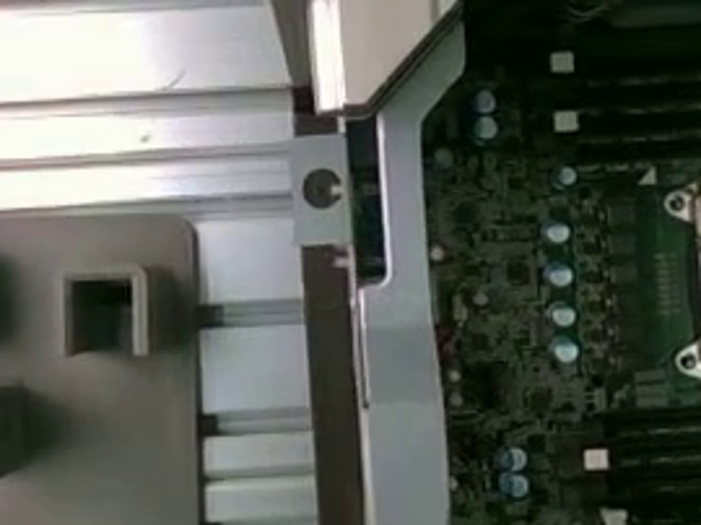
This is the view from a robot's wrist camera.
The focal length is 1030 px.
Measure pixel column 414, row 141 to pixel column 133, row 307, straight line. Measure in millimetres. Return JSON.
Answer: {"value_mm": 170}
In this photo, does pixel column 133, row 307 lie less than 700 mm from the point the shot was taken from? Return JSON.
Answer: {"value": true}
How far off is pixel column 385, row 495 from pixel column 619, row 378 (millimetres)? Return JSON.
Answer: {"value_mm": 175}
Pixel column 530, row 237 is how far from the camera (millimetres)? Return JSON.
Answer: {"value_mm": 363}
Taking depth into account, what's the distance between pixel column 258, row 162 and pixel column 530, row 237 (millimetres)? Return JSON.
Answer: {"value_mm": 104}
